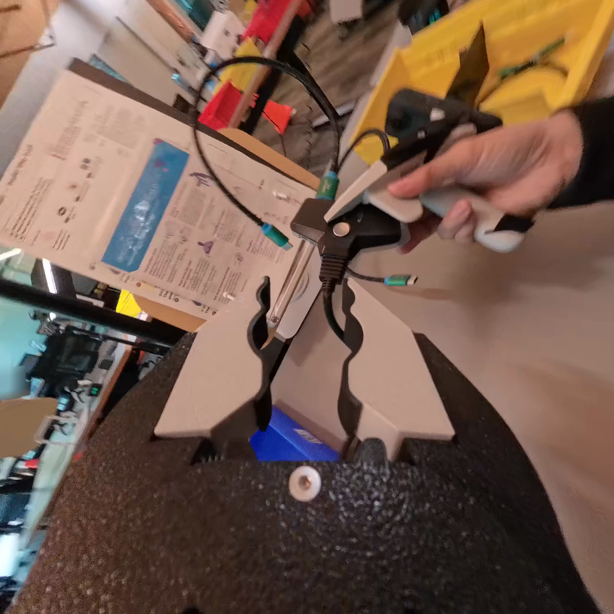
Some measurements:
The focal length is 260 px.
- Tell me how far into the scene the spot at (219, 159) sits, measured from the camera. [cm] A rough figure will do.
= 42
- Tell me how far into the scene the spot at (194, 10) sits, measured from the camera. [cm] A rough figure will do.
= 473
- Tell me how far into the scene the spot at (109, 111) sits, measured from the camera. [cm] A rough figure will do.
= 40
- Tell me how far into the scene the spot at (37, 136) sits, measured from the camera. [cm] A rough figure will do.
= 38
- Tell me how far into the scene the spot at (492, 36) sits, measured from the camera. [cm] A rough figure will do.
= 40
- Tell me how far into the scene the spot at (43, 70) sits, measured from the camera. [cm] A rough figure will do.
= 470
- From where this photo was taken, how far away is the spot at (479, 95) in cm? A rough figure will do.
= 44
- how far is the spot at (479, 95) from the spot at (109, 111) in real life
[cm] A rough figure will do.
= 60
